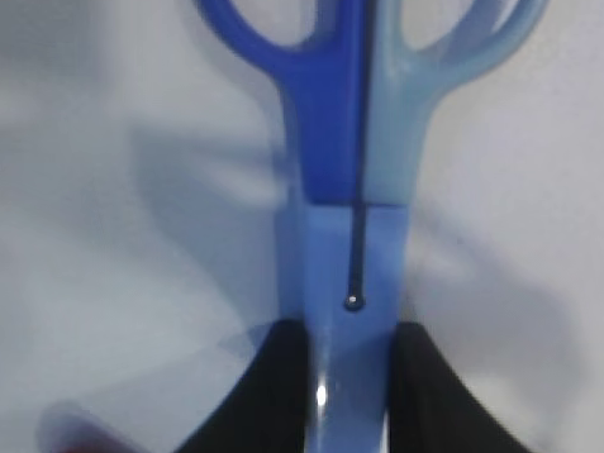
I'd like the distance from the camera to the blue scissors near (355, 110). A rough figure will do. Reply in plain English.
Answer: From where the picture was taken, the blue scissors near (355, 110) is about 10 cm away.
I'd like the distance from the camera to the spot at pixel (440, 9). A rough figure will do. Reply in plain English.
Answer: From where the picture was taken, the spot at pixel (440, 9) is about 9 cm away.
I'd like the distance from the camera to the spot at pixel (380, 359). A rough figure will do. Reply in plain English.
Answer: From where the picture was taken, the spot at pixel (380, 359) is about 11 cm away.
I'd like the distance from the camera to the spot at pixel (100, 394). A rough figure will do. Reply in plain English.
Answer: From where the picture was taken, the spot at pixel (100, 394) is about 12 cm away.
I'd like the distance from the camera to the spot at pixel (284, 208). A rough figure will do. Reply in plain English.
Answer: From where the picture was taken, the spot at pixel (284, 208) is about 11 cm away.
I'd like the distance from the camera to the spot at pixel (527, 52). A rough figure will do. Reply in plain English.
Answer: From where the picture was taken, the spot at pixel (527, 52) is about 10 cm away.
